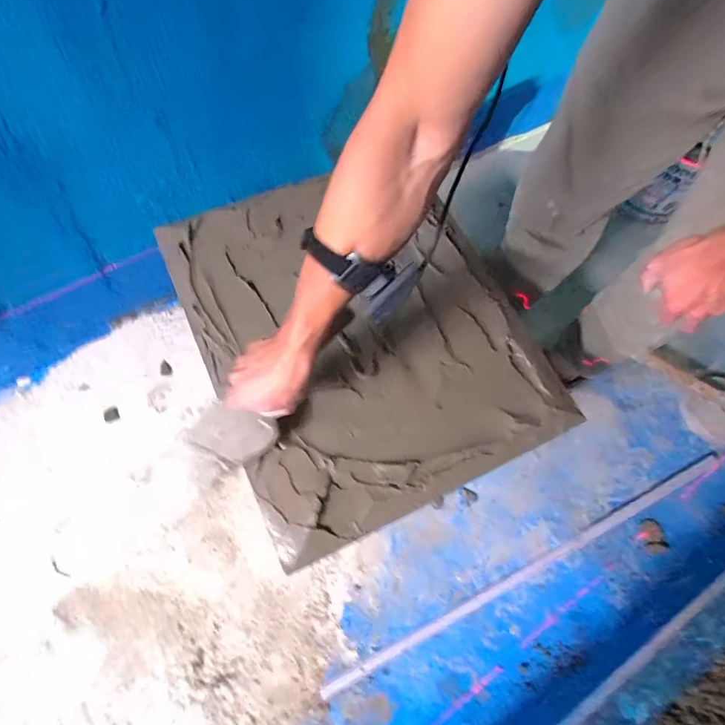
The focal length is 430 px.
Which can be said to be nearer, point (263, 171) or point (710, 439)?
point (263, 171)

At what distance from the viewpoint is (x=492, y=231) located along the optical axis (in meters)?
1.340

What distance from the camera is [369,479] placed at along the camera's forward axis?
0.620 meters

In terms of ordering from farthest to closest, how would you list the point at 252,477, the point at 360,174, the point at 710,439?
1. the point at 710,439
2. the point at 252,477
3. the point at 360,174

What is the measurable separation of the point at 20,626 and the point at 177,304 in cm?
72.9

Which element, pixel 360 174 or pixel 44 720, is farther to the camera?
pixel 44 720

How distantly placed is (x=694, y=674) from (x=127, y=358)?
1.233m

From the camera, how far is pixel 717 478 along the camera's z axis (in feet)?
3.565

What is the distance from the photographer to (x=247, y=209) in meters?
0.732

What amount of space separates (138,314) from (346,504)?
74.8 centimetres

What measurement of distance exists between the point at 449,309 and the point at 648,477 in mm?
712

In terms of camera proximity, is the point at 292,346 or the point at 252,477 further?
the point at 252,477

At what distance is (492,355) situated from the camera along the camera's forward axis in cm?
70.9

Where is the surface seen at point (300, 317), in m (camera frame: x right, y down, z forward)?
(-0.064, -0.046, 0.432)

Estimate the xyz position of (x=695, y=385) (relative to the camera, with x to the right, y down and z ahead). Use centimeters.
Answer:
(78.2, 5.3, 105.0)

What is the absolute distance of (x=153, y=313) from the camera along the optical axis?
104.5 centimetres

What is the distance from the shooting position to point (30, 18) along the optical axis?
495mm

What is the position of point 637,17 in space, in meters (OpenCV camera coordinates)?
(0.338, -0.427, 0.540)

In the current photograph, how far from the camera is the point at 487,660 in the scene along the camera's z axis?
88.1 cm

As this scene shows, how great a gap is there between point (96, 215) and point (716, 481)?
4.880ft

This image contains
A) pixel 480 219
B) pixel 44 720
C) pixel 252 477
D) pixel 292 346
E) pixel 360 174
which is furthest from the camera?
pixel 480 219

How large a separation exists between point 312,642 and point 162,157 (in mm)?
968

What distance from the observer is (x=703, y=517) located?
1.042 meters
